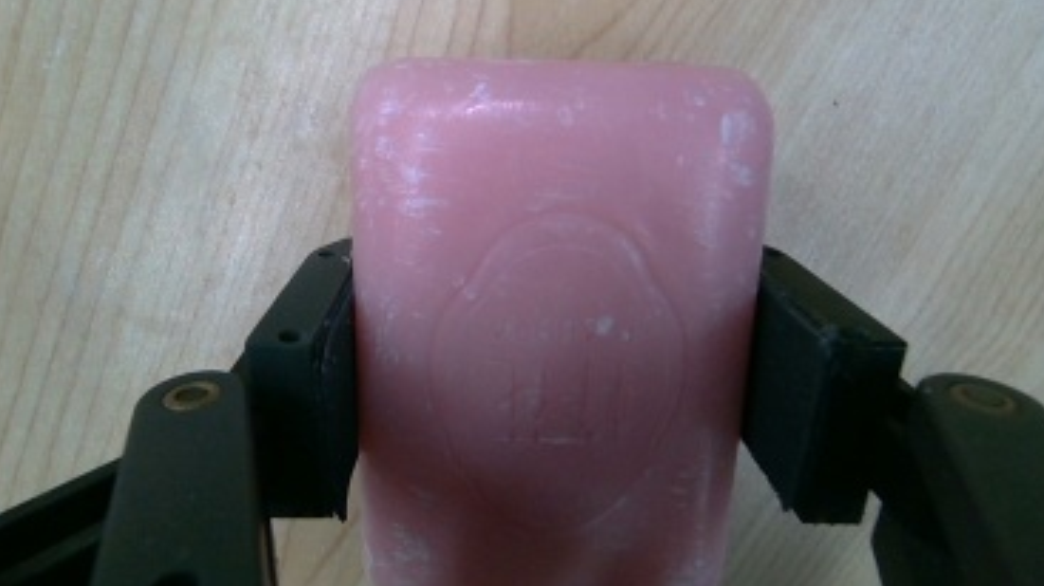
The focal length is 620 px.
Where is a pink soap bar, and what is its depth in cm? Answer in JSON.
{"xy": [558, 180], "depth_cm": 7.0}
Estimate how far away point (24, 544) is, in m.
0.063
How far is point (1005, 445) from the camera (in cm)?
6.1
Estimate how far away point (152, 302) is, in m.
0.112
